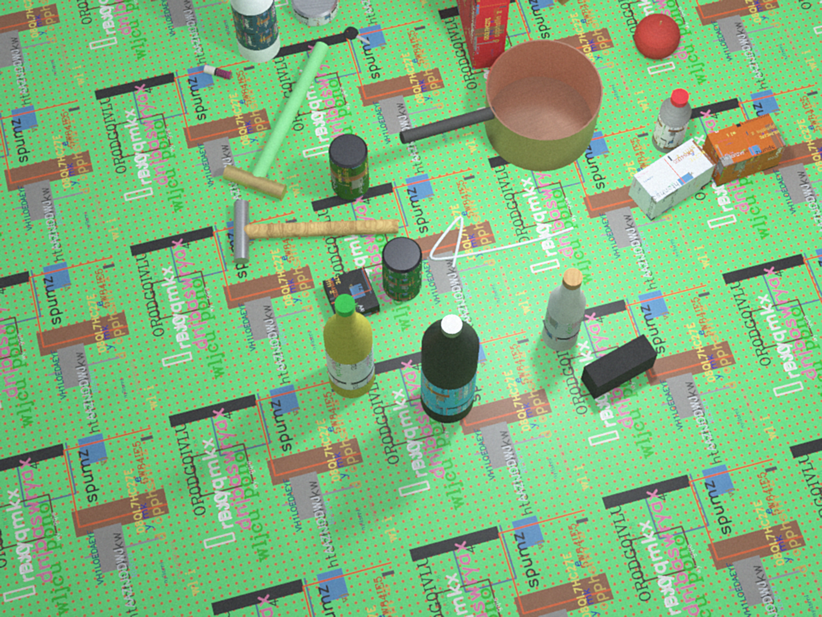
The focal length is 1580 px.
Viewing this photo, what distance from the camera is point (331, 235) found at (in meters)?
2.702

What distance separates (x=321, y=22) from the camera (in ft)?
9.405

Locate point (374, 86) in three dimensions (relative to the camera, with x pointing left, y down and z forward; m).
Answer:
(0.065, -0.397, 2.831)

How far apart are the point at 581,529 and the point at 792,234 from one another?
2.121ft

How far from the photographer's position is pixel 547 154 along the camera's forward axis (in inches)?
106.42

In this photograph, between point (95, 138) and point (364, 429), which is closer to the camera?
point (364, 429)

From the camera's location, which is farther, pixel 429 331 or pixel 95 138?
pixel 95 138

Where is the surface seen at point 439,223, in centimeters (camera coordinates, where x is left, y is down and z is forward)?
(-4.9, -14.6, 272.1)

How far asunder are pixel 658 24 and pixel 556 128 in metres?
0.257

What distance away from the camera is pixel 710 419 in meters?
2.579

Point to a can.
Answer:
(349,166)

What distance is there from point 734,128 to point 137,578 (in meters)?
1.248

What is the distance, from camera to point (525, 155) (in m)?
2.717

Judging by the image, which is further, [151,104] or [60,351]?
[151,104]

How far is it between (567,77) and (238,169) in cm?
60.6

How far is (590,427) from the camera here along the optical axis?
2574mm

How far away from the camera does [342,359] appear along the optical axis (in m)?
2.438

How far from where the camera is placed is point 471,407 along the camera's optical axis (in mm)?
2581
